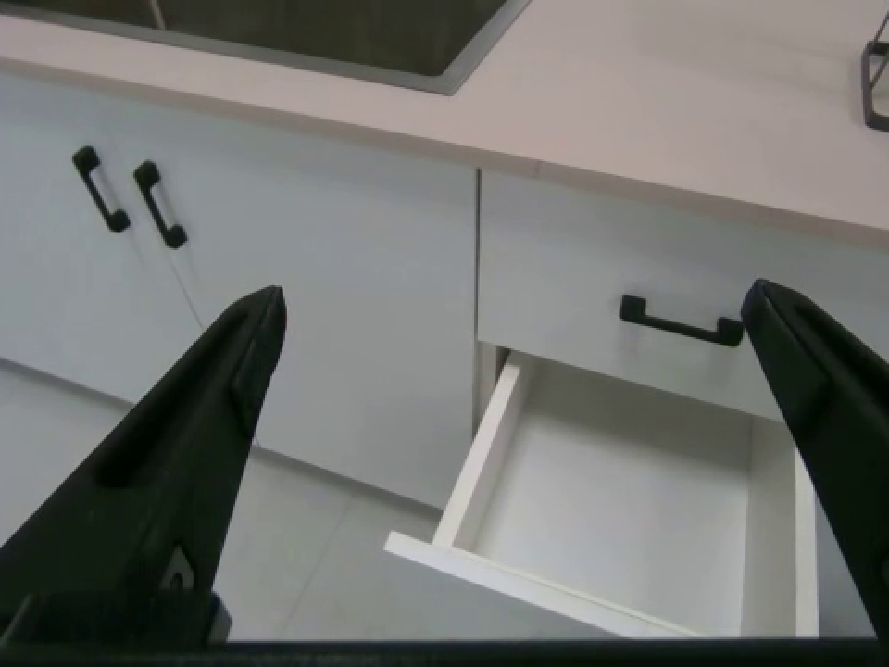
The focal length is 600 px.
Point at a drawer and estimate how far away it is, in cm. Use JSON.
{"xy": [628, 527], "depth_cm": 68.6}
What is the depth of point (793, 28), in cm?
62.9
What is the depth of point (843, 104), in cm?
51.5
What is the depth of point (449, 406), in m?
0.730
